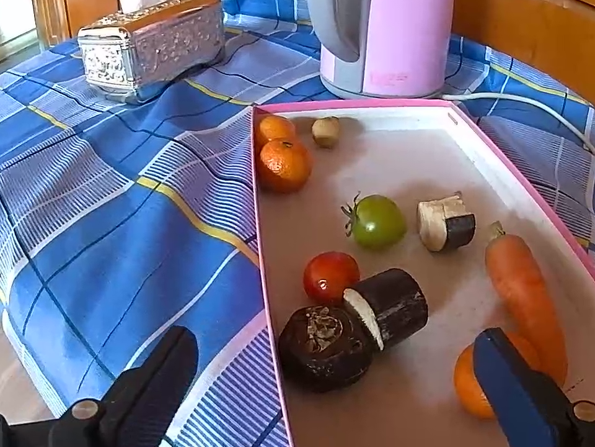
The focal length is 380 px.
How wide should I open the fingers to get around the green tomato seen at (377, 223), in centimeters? Around 3.4 cm.
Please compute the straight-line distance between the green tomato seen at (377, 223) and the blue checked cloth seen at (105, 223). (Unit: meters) Around 0.187 m.
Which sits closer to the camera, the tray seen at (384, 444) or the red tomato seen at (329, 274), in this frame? The tray.
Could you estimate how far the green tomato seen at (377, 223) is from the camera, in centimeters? Around 21.6 cm.
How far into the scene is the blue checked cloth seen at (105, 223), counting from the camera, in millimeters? Around 235 mm.
